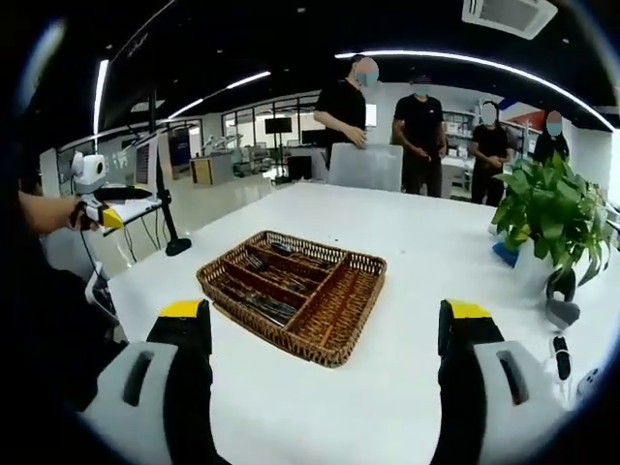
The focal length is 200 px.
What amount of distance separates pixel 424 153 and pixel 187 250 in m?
1.512

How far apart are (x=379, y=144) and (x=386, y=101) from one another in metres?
4.504

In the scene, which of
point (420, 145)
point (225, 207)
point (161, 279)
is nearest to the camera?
point (161, 279)

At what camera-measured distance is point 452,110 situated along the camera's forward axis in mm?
3707

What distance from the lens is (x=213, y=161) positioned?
4562mm

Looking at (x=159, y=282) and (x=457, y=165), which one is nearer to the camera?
(x=159, y=282)

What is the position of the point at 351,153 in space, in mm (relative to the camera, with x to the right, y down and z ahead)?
(183, -376, 1195)

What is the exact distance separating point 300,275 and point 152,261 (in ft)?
1.630

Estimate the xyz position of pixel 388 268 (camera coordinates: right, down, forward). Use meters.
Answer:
(0.164, 0.129, 0.464)

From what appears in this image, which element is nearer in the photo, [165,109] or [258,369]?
[258,369]

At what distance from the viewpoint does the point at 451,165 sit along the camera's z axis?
2.328 metres

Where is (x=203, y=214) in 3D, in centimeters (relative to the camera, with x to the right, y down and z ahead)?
(-196.9, -1.5, 304.8)

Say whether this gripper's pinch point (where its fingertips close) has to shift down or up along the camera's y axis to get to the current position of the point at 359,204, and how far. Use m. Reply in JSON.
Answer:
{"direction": "up", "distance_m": 0.102}

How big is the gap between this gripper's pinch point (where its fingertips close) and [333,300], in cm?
27.4

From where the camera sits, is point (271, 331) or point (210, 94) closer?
point (271, 331)

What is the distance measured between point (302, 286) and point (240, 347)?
18.6 cm

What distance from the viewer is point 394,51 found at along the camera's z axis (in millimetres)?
2581

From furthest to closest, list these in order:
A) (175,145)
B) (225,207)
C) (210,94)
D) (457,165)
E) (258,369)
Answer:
1. (175,145)
2. (210,94)
3. (225,207)
4. (457,165)
5. (258,369)

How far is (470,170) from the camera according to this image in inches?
81.84

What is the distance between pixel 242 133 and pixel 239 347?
653.9 centimetres

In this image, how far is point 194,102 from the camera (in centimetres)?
466.2

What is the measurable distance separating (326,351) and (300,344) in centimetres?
4.4

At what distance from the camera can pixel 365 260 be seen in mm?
443

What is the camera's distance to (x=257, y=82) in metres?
4.947

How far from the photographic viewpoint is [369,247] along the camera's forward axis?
0.562 m

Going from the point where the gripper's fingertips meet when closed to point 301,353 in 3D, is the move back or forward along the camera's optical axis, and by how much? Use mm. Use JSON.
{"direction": "forward", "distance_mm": 135}

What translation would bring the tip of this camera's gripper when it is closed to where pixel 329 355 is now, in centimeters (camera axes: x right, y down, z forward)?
(0.1, 13.5, 10.4)
